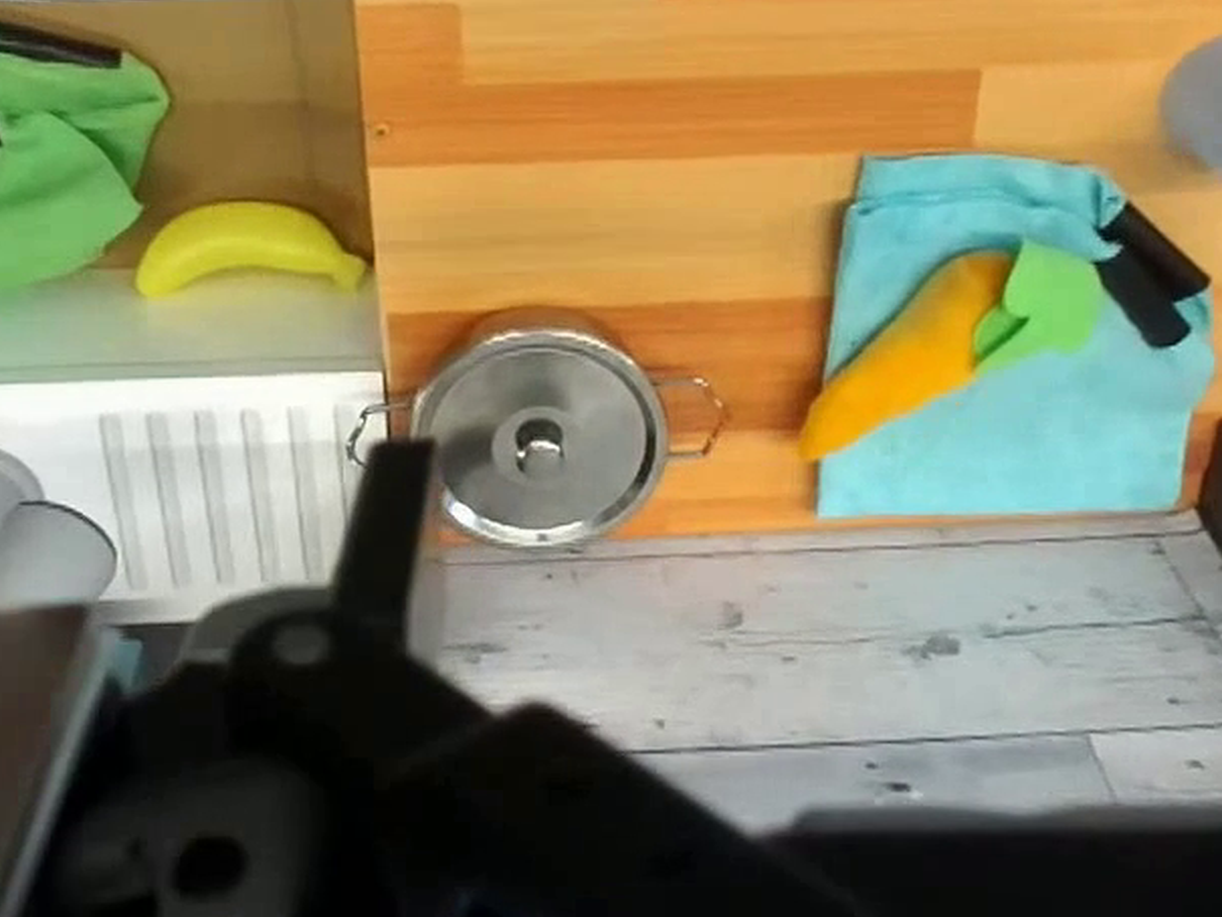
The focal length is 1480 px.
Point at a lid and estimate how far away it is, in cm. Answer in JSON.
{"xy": [542, 409], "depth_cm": 55.5}
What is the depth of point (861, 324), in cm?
56.1
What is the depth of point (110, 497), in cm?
60.6
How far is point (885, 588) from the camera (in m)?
0.586
